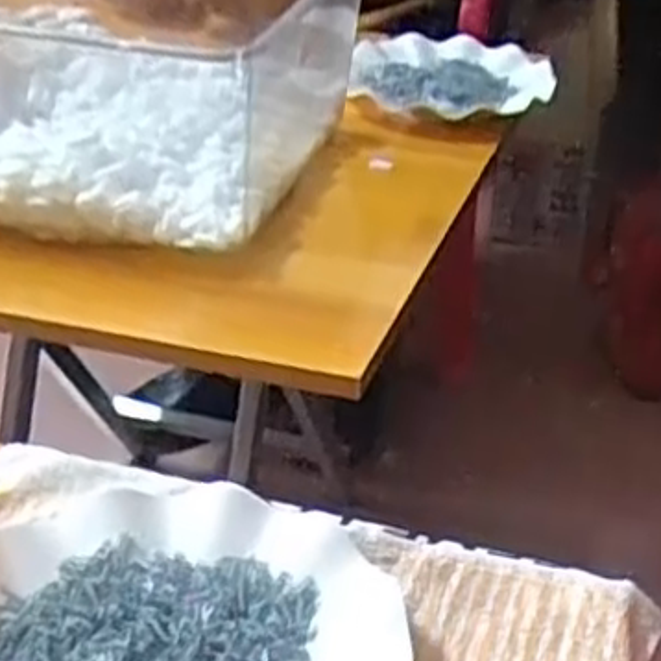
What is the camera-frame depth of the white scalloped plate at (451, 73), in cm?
92.8
